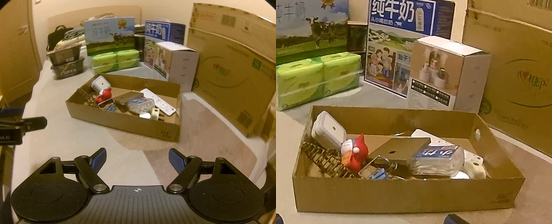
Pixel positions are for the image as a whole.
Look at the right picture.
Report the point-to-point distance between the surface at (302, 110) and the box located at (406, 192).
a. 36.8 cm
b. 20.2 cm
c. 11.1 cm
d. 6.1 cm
a.
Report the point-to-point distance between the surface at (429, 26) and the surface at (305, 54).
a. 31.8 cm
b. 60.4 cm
a.
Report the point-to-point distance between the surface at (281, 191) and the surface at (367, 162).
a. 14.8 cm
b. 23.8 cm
a.
